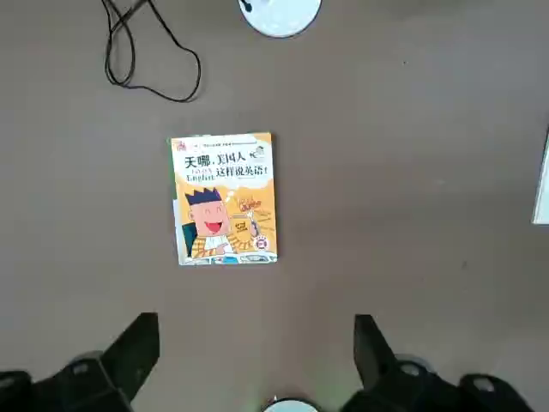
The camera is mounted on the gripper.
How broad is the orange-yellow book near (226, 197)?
184 mm
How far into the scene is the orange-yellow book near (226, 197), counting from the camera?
599 mm
